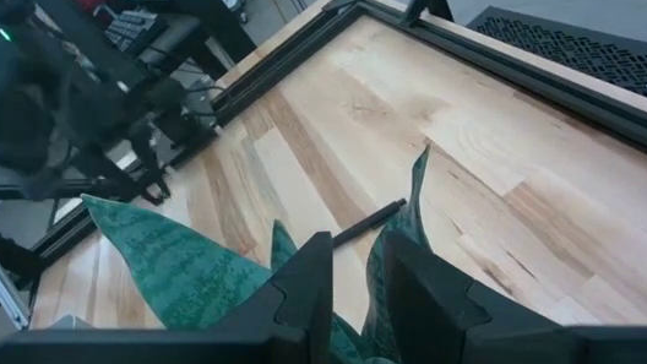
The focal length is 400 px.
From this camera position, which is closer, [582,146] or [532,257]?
[532,257]

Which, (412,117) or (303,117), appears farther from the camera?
(303,117)

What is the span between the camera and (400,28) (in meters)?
0.58

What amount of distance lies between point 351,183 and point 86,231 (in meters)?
0.53

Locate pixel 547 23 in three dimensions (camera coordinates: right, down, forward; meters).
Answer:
(0.468, -0.331, 0.825)

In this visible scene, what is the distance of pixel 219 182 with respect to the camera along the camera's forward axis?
586 millimetres

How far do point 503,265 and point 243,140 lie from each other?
431 millimetres

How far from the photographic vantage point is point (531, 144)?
0.36 metres

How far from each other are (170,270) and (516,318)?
5.48 inches

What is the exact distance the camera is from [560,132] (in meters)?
0.35

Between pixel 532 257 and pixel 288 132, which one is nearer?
pixel 532 257

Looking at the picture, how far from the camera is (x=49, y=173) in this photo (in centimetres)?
37.1

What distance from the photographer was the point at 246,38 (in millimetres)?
1087

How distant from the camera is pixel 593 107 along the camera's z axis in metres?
0.33

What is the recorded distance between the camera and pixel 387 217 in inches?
15.45

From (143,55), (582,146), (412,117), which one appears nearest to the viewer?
(582,146)

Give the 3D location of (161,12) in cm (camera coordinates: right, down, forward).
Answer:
(-45.3, -47.1, 108.9)

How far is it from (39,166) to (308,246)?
0.38 meters

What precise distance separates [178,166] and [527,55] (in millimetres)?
544

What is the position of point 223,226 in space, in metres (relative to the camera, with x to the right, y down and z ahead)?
(-0.130, 0.057, 0.515)

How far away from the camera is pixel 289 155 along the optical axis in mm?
536

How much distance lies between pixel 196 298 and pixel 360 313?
20.9cm

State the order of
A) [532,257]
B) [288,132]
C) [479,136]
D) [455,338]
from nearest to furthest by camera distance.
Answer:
1. [455,338]
2. [532,257]
3. [479,136]
4. [288,132]
